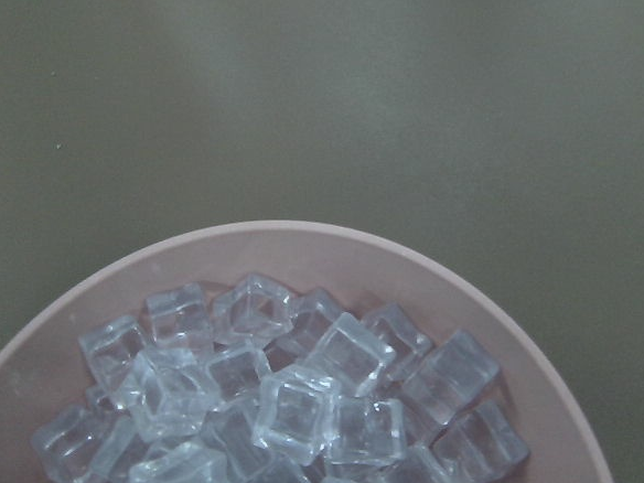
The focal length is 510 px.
camera to the surface at <546, 38> distance pls
Round it.
Answer:
13 inches
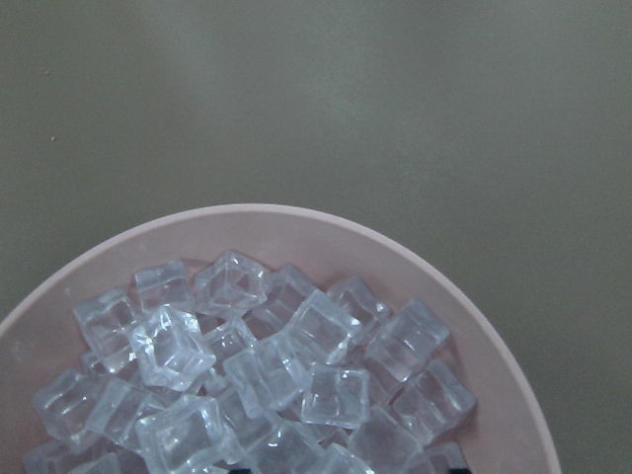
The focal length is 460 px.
camera to the surface at <594, 65> distance pls
Round it.
Answer:
13 inches
